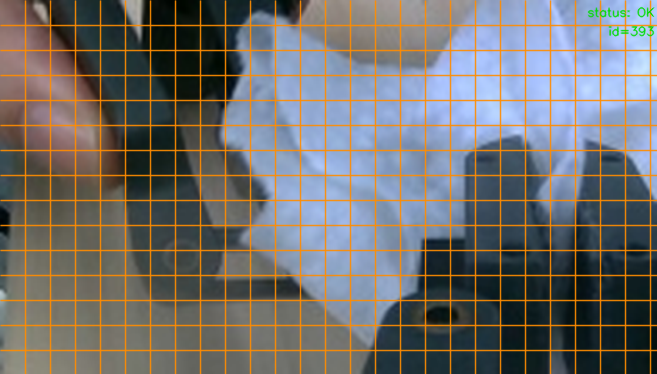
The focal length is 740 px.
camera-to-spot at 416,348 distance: 0.06 m.
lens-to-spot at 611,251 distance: 0.07 m.
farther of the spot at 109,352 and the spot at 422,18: The spot at 422,18.
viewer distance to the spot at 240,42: 0.11 m.
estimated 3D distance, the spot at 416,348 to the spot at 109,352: 0.13 m.
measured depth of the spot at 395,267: 0.09 m.
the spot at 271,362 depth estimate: 0.16 m.
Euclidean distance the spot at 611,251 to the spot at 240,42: 0.07 m.
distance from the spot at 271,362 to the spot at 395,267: 0.07 m.
